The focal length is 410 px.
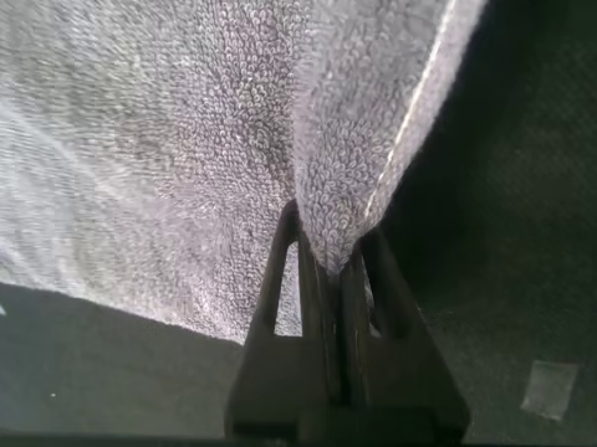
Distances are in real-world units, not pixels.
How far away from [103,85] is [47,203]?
0.07 meters

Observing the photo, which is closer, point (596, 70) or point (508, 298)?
point (596, 70)

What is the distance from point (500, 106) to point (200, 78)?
0.281 ft

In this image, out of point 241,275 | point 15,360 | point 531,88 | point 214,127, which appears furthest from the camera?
point 15,360

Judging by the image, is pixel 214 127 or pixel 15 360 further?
pixel 15 360

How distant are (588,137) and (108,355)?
0.851 feet

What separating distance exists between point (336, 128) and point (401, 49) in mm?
26

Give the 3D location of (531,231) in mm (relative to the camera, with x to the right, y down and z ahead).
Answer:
(71, 2, 123)

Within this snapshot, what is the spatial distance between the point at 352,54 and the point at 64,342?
25.5 centimetres

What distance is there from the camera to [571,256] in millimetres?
123

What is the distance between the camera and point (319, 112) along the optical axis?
0.374ft

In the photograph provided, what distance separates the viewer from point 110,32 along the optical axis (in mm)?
123

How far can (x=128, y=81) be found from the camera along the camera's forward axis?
0.13 meters

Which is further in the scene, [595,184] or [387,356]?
[595,184]

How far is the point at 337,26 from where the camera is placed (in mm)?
103

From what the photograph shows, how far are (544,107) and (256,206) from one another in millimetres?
90

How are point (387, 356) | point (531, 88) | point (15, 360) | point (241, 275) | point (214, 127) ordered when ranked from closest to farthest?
point (387, 356), point (531, 88), point (214, 127), point (241, 275), point (15, 360)

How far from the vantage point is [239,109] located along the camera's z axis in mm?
124

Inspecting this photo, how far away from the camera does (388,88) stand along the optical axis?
104 mm

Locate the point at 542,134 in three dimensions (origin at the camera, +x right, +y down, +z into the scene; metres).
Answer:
(0.066, -0.024, 0.109)

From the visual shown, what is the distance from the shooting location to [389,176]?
11.6 centimetres

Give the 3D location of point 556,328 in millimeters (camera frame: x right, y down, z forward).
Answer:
(88, 36, 137)

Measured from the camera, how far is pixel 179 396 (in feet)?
0.79
